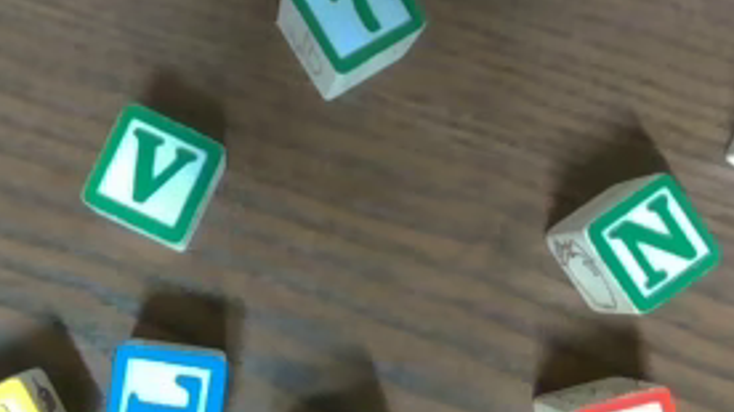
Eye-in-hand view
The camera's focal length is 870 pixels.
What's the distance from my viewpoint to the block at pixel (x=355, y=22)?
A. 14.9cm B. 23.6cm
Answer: B
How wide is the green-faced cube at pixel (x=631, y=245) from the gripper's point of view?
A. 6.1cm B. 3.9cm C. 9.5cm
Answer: B
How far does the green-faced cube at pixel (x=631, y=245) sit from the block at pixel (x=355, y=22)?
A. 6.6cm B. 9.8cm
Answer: B
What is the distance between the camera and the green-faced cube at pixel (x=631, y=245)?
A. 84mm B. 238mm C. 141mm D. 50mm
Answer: B
